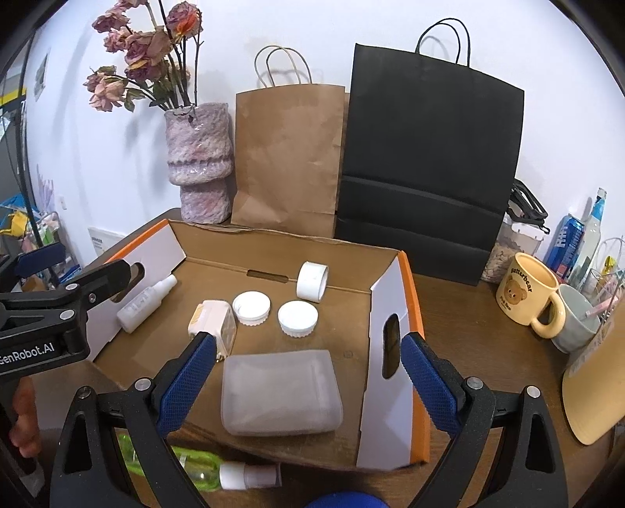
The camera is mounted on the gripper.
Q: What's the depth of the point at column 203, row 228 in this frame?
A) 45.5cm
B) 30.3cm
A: B
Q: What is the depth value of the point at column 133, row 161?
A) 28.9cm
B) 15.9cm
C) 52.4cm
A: C
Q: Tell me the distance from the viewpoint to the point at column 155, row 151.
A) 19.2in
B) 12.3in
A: A
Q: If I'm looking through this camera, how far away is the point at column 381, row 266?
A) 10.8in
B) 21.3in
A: A
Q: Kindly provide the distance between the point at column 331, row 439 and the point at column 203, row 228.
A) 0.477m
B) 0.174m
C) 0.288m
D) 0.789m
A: C
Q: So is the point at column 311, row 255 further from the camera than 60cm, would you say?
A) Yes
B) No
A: B
